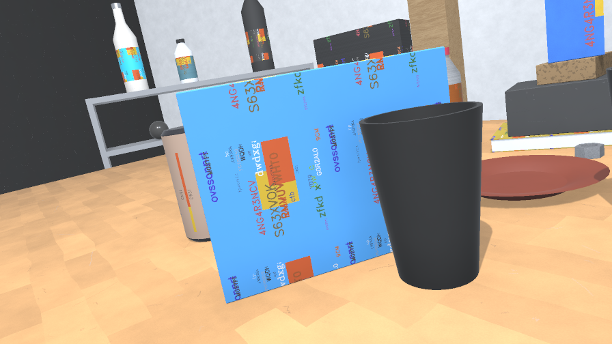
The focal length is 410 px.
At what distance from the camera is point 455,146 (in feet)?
0.78

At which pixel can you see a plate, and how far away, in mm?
(537,176), 441 mm

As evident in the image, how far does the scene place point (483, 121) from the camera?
2.869 ft

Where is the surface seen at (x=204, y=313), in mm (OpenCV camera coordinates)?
(-71, 100, 290)

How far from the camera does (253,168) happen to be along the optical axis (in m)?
0.29

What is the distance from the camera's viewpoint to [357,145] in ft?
1.01

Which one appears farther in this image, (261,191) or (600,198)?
(600,198)

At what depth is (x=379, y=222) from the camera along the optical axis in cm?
32.4

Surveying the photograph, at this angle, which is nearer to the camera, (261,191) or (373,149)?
(373,149)

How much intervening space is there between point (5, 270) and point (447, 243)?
0.48 metres

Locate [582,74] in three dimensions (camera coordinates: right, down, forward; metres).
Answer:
(0.358, -0.126, 0.533)

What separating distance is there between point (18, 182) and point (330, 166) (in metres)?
2.73

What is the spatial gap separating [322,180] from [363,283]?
79 millimetres

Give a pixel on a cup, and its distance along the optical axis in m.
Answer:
(429,189), 0.244 m

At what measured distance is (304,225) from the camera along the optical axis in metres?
0.31

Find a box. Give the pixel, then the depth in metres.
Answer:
[298,166], 0.298 metres

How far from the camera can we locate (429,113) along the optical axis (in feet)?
0.98

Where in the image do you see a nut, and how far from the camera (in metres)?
[589, 150], 0.479 metres

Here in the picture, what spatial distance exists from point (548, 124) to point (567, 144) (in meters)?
0.04

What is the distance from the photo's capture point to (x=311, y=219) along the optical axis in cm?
30.7

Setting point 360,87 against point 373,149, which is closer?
point 373,149
